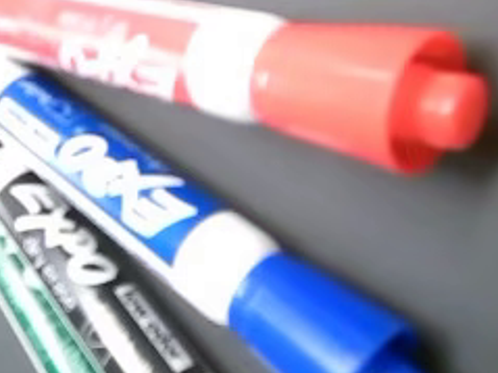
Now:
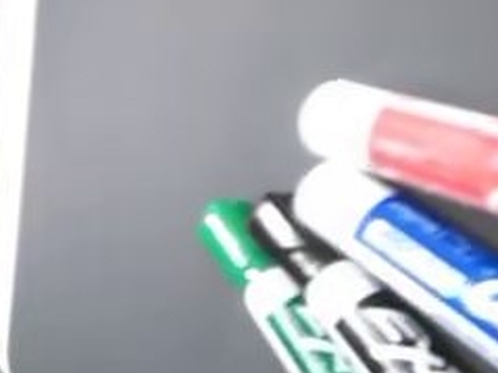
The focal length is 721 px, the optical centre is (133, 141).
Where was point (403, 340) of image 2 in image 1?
[41, 210]
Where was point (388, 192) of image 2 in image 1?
[23, 72]
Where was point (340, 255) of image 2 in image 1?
out of view
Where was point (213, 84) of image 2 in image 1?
out of view
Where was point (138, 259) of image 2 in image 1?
out of view
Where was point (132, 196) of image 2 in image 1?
out of view
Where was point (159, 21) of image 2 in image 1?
out of view
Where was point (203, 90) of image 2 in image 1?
out of view
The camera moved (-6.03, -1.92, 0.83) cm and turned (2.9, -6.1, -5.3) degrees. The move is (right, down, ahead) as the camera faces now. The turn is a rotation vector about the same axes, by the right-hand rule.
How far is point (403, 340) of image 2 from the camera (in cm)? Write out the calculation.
Same point in image 1: (41, 210)
Lens distortion: small
With the camera's turn undone = (41, 210) rotated by (-2.9, 6.1, 5.3) degrees = (110, 241)
Parallax in x = 110 - 403 = -293 px
Pixels from centre = 110 - 133 = -23 px
Depth = (focal length * move right - pixels from centre * move ahead) / parallax = (721 * (-6.03) - (-23) * 0.83) / (-293) = (-4347.63 - (-19.09)) / (-293) = -4328.54 / (-293) = 14.8 cm
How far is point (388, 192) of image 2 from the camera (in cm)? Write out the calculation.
Same point in image 1: (23, 72)
Lens distortion: small
With the camera's turn undone = (23, 72) rotated by (-2.9, 6.1, 5.3) degrees = (106, 103)
Parallax in x = 106 - 388 = -282 px
Pixels from centre = 106 - 133 = -27 px
Depth = (focal length * move right - pixels from centre * move ahead) / parallax = (721 * (-6.03) - (-27) * 0.83) / (-282) = (-4347.63 - (-22.41)) / (-282) = -4325.22 / (-282) = 15.3 cm
